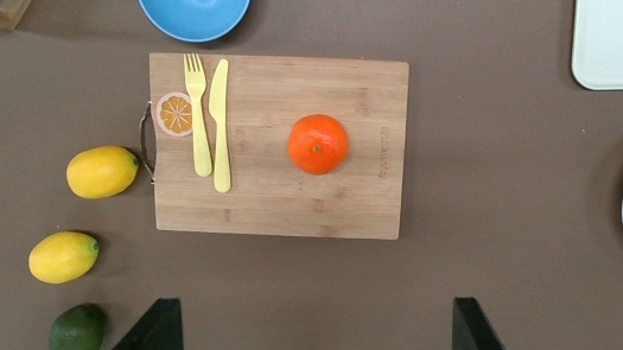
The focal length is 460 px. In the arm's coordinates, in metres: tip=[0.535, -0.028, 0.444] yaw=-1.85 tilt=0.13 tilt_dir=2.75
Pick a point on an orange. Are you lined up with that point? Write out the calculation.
Orange: pixel (318, 141)
Going straight down, the gripper lands at: (345, 110)
Error right in the picture ≈ -0.030 m
Error up in the picture ≈ -0.027 m
Picture right, in the arm's axes = (cos(yaw), sin(yaw)) = (cos(-1.85), sin(-1.85)) = (-0.276, -0.961)
Picture up, in the arm's axes = (-sin(yaw), cos(yaw)) = (0.961, -0.276)
Move = error right * picture right + error up * picture up = -0.030 * (-0.276, -0.961) + (-0.027) * (0.961, -0.276) = (-0.018, 0.036) m
New position = tip + move = (0.535, -0.028) + (-0.018, 0.036) = (0.517, 0.008) m
Distance to move = sqrt((-0.018)^2 + 0.036^2) = 0.040 m
Lined up (within 0.02 m)? 0.040 >= 0.02, so no
